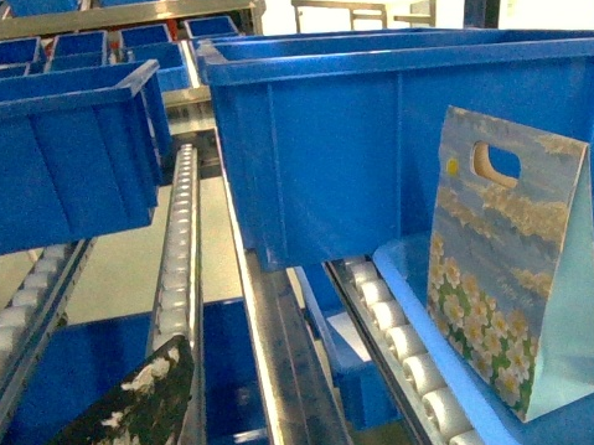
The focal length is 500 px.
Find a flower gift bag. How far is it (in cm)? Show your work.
Pixel: (512, 257)
Opposite edges: (510, 123), (516, 413)
Apparent size = √((516 - 510)² + (413 - 123)²) = 290 px
Real size ≈ 15.7 cm
Distance from the camera = focal length × real size / apparent size = 500 × 15.7 / 290 = 27.1 cm
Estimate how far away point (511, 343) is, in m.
0.272
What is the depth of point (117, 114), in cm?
55.3
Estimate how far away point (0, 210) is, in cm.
55.2
